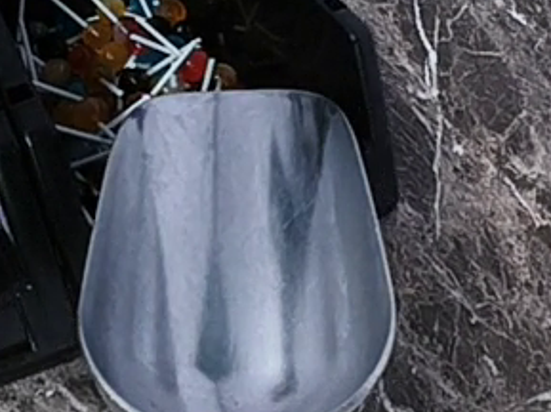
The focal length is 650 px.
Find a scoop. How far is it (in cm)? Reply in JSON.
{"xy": [237, 308], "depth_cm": 12.5}
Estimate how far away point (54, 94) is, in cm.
27.0
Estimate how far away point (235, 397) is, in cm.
10.8
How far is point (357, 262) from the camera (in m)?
0.124
